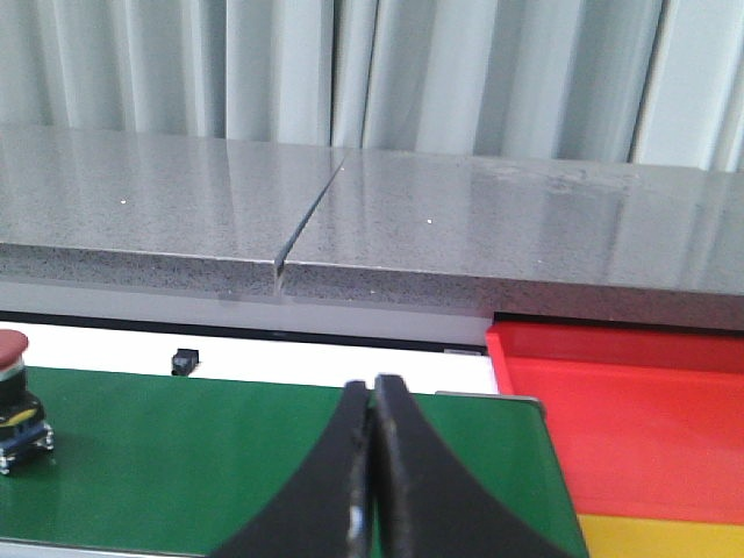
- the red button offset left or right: Left 7.9 in
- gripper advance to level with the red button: 7.4 in
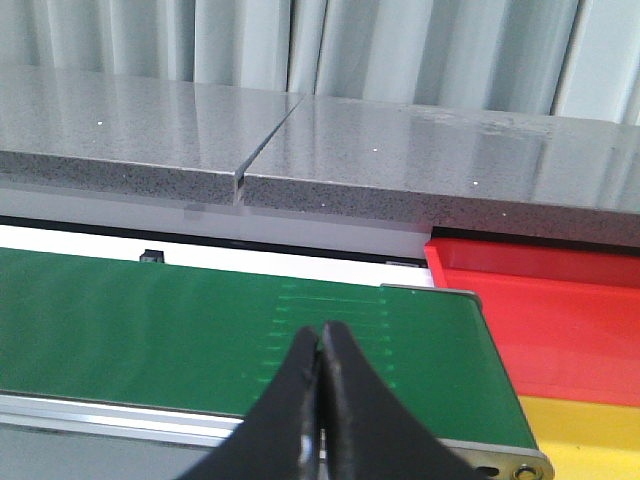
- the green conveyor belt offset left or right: Left 5.7 in
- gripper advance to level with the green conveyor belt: 6.8 in
